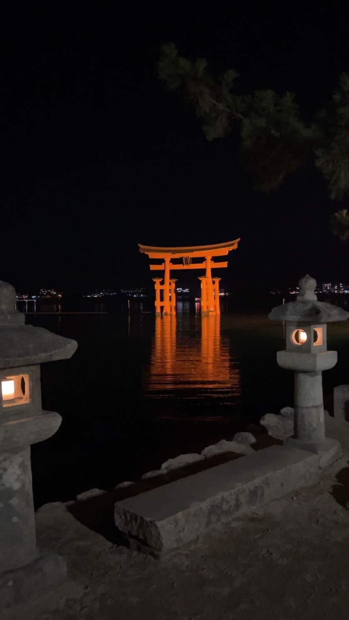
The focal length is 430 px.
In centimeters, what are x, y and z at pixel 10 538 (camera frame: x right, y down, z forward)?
(-95, 132, 250)

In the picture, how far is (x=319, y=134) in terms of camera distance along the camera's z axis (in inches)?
215

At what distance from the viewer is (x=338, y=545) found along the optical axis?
114 inches

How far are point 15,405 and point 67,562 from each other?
1147 millimetres

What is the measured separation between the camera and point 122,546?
9.79 feet

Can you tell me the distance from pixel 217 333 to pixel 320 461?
557 inches

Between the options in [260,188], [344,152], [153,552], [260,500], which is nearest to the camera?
[153,552]

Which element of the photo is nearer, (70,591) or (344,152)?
(70,591)

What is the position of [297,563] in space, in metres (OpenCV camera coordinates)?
(0.77, 1.58, 2.70)

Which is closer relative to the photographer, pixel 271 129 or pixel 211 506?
pixel 211 506

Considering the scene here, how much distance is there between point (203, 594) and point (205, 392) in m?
6.23

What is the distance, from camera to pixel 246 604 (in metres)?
2.33

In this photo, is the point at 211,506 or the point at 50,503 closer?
the point at 211,506

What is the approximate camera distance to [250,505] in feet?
11.0

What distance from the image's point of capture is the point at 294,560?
273 cm

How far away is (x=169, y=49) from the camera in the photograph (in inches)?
201

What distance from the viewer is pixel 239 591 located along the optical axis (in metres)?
2.44

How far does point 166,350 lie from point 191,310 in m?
28.4

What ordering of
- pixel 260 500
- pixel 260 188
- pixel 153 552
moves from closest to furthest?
pixel 153 552 < pixel 260 500 < pixel 260 188

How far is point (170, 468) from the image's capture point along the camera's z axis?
180 inches

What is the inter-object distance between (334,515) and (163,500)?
1355 millimetres

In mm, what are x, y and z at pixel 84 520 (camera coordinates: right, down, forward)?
(-722, 1694, 3479)

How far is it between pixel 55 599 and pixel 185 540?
0.88 metres
